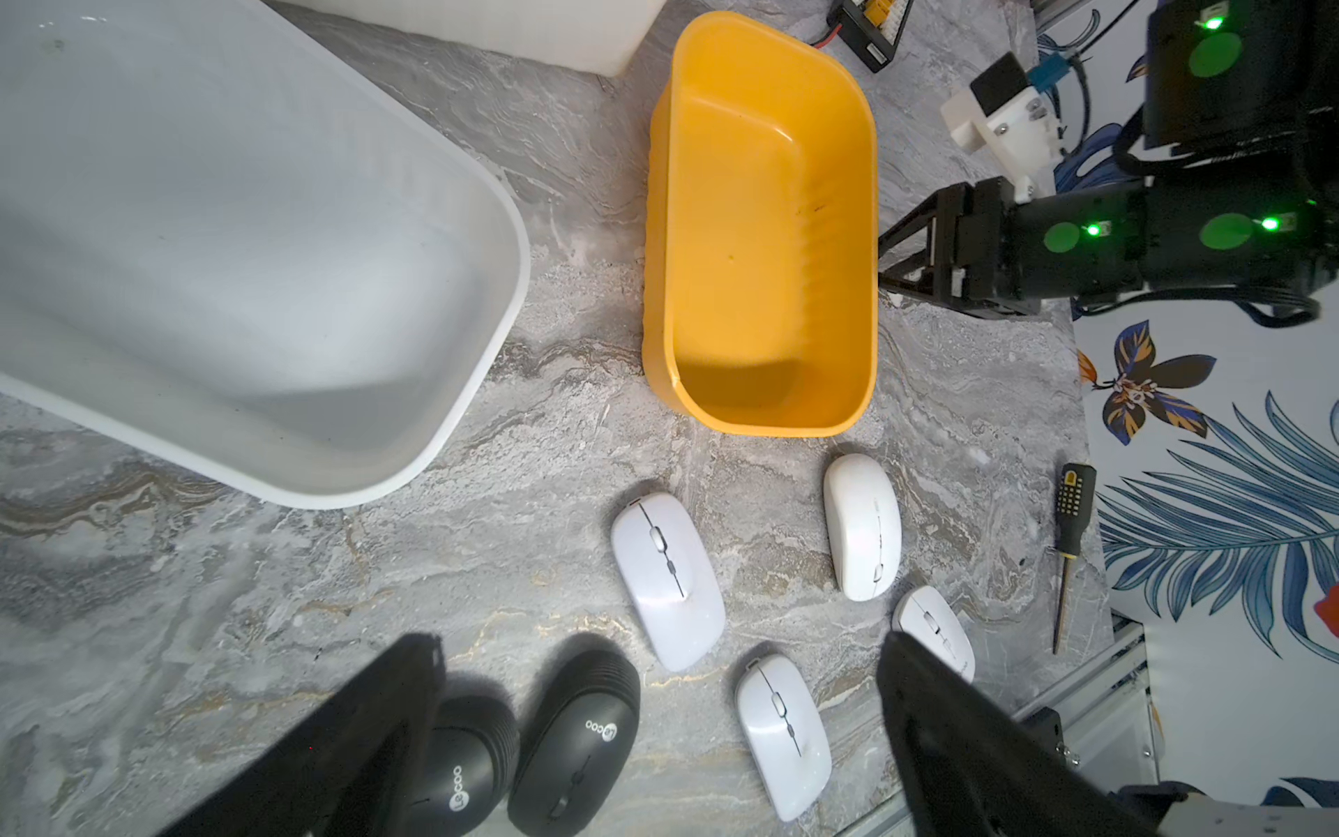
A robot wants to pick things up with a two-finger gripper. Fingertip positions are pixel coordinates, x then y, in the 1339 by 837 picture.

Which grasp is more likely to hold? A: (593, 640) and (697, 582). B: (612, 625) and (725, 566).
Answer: B

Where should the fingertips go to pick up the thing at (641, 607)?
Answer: [[615, 614], [711, 547]]

